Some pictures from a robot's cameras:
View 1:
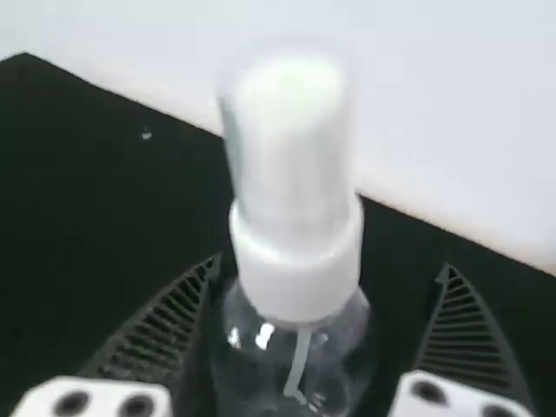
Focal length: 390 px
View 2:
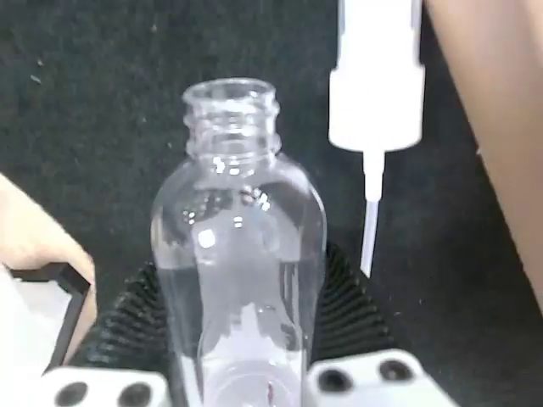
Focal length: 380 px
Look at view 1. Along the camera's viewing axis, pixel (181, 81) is 303mm out.
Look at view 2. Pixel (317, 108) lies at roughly 108mm from the camera.
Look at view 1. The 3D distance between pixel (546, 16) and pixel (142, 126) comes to 258mm.
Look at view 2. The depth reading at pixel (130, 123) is 114mm.
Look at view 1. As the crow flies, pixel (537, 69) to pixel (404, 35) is 64mm.
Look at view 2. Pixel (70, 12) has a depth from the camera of 102mm.
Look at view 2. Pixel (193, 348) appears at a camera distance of 109mm.
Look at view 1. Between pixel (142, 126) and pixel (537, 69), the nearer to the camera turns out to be pixel (537, 69).
